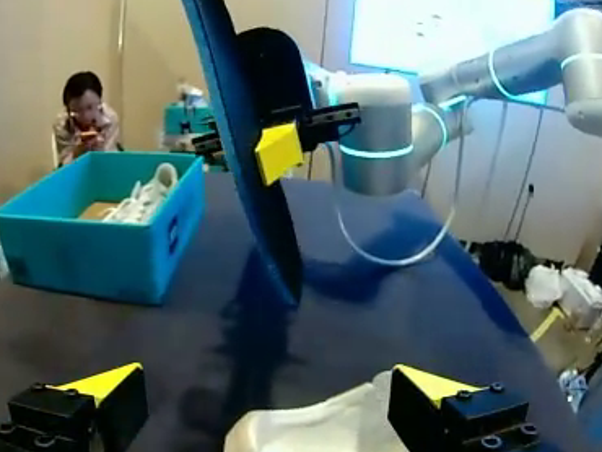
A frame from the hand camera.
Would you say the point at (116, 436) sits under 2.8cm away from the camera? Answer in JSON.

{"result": false}

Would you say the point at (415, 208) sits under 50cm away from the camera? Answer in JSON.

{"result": false}

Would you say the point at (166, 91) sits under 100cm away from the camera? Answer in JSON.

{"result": false}

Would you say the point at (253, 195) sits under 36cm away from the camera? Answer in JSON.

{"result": true}

